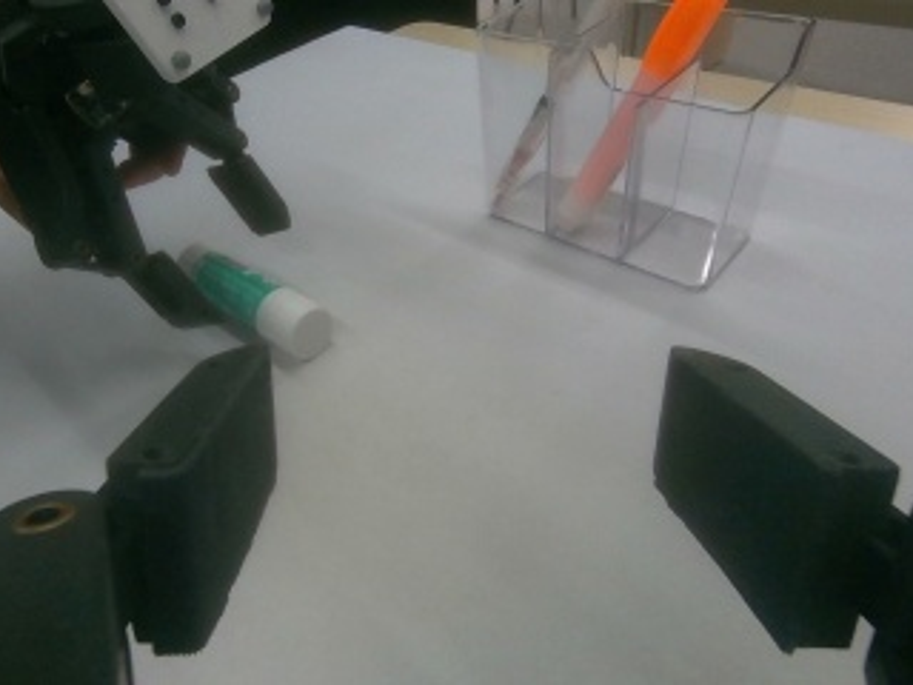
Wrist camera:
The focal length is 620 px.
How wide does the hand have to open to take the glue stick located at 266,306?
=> 0.024 m
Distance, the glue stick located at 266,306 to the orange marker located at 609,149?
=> 0.167 m
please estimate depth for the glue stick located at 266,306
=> 0.279 m
